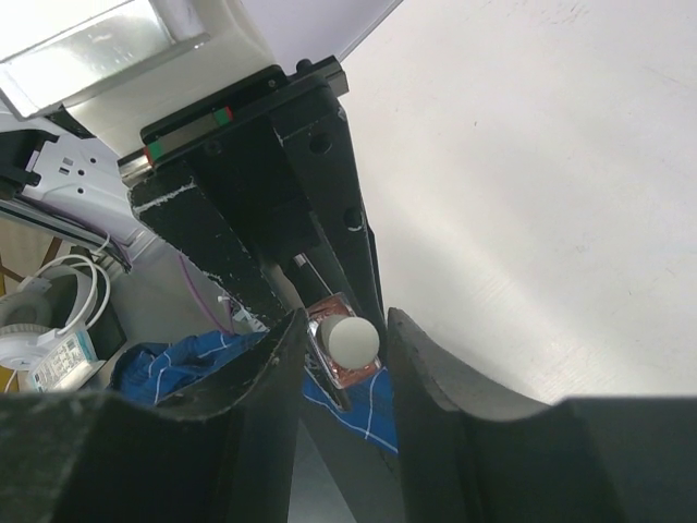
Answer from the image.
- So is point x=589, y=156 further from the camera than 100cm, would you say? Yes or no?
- no
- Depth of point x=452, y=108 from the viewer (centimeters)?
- 61.1cm
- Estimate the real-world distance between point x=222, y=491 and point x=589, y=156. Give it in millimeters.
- 559mm
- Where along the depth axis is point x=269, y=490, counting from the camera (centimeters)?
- 8.7cm
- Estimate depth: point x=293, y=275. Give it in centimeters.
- 19.0cm
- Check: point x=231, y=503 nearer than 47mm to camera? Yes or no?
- no
